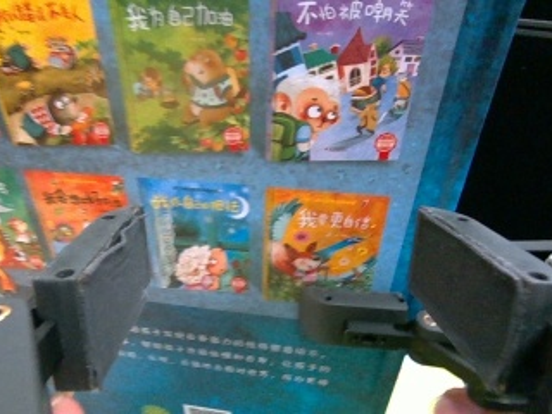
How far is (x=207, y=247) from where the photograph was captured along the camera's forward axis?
0.140 m

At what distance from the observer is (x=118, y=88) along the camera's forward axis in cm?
11.3

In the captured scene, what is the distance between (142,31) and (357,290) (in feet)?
0.374

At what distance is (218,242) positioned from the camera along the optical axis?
5.46 inches

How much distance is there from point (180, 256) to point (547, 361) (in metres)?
0.113

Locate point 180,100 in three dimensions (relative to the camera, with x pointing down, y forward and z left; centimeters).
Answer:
(-3.3, 11.3, 3.0)

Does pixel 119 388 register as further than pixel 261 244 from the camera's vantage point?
Yes

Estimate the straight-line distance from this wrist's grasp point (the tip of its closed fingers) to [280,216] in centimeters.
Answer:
1.8

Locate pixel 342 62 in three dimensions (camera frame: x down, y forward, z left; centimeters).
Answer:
(-4.0, 10.6, -1.8)

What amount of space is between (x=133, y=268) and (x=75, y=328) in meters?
0.023

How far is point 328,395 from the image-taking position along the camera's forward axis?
0.569 ft

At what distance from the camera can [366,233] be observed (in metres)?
0.131

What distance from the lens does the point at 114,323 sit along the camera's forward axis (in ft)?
0.248

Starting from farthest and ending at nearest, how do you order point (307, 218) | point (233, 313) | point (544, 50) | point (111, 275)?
point (544, 50)
point (233, 313)
point (307, 218)
point (111, 275)

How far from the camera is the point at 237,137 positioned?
0.118m

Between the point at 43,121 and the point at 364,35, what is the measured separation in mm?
105

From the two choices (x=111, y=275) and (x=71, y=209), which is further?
(x=71, y=209)

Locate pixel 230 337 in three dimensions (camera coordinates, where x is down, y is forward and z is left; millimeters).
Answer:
(57, 161, 20)

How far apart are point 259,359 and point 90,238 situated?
0.113 metres

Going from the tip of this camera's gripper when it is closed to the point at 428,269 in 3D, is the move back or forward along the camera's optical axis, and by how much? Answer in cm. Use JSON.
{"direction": "back", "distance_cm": 2.0}

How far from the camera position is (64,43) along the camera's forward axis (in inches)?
4.22

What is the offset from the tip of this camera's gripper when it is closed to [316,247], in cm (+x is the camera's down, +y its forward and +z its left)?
(0.8, 2.3, -1.4)

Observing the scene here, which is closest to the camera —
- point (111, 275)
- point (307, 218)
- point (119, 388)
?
point (111, 275)

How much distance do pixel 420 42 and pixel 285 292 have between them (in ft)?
0.314

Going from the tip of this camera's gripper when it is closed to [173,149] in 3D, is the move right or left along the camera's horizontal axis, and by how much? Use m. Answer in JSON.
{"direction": "left", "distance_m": 0.034}

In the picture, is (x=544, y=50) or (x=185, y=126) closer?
(x=185, y=126)

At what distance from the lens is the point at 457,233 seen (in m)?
0.084
